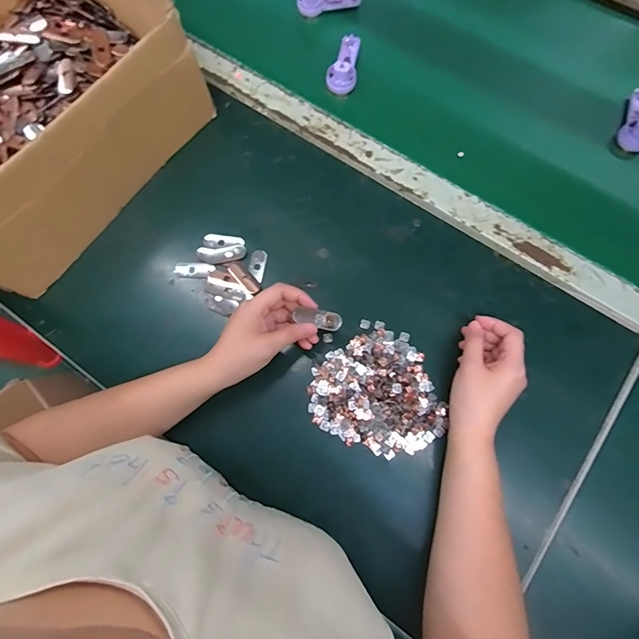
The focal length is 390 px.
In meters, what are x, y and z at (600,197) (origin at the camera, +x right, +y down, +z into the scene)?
(0.361, -0.156, 0.493)

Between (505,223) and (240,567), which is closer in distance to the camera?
(240,567)

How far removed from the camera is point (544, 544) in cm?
37.6

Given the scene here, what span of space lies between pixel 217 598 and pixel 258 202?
16.28 inches

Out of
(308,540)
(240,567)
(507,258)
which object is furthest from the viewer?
(507,258)

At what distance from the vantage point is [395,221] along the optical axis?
0.48m

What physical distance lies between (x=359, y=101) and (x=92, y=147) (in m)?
0.36

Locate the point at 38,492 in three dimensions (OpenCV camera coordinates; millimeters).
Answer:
(-171, 105, 234)

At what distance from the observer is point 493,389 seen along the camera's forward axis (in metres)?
0.36

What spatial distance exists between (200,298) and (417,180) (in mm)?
308

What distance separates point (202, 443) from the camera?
1.354 ft

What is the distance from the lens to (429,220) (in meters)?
0.48

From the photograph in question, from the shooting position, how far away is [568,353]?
0.43 m

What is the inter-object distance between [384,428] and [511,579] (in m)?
0.17

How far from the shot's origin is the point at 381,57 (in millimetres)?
564

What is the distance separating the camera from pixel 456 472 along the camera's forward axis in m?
0.37

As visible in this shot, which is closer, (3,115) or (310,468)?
(310,468)

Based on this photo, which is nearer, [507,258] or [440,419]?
[440,419]

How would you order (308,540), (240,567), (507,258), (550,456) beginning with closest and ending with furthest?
(240,567) < (308,540) < (550,456) < (507,258)

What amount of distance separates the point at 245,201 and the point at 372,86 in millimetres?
259

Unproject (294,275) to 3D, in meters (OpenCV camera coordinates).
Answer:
(-0.030, -0.053, 0.467)

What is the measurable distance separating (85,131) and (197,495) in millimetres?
368

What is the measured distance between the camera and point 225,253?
472 millimetres
